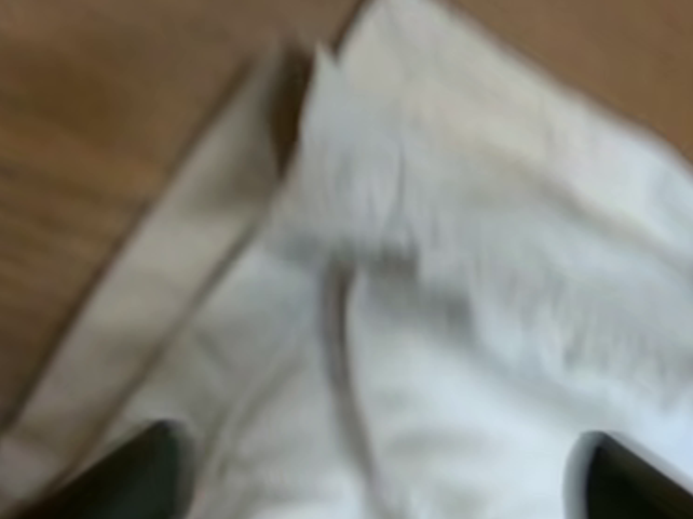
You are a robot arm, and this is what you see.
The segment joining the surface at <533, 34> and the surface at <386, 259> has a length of 10.5 centimetres.
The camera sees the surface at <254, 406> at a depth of 20.4 centimetres.
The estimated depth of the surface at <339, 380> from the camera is 21.1 centimetres.
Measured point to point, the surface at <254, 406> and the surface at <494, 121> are 13.3 centimetres apart.
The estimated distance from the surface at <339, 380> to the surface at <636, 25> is 18.6 centimetres.
